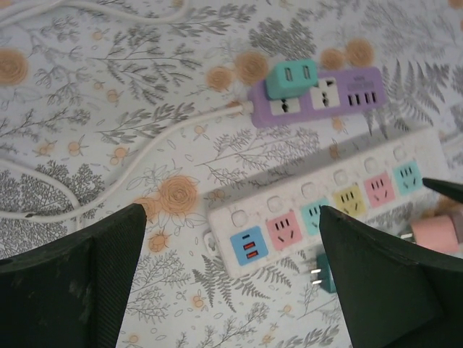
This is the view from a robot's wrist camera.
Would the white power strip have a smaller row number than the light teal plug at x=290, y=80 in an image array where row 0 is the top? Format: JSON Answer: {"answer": "no"}
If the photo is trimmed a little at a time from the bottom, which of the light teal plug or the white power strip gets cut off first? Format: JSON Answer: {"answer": "the white power strip"}
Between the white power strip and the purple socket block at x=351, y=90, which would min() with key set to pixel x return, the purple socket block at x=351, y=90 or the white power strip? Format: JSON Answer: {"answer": "the white power strip"}
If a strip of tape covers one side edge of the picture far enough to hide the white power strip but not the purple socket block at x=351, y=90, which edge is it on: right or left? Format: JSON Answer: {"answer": "left"}
